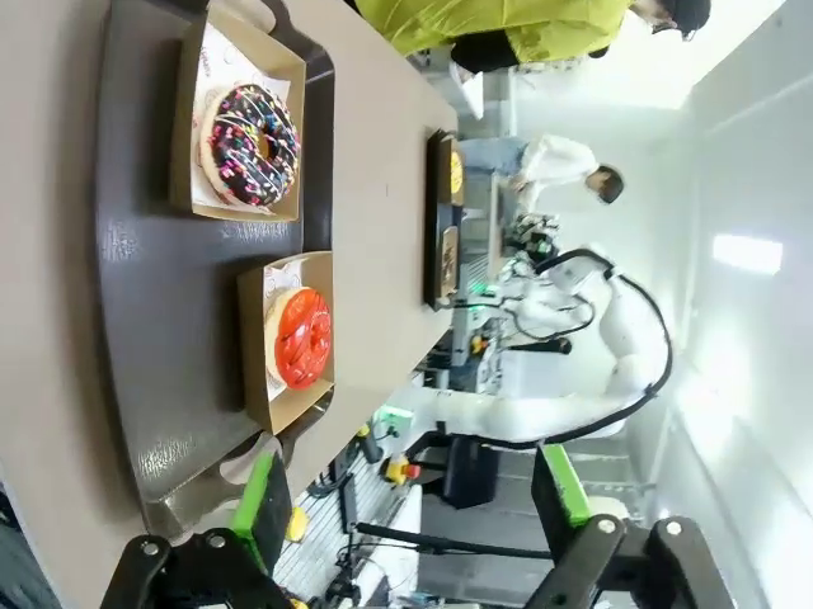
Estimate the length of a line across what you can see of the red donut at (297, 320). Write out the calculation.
Actual span ≈ 9.2 cm
Edge pixels: (298, 288), (298, 388)
Span in the image = 388 - 288 = 100 px
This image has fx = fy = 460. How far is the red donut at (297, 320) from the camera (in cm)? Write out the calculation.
Distance from the camera = focal length × actual span / span in the image = 460 × 9.2 / 100 = 42.3 cm
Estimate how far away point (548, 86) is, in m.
4.07
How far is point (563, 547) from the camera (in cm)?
9.6
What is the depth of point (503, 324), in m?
3.05
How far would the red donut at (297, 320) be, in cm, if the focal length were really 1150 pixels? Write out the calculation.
Distance from the camera = focal length × actual span / span in the image = 1150 × 9.2 / 100 = 105.8 cm
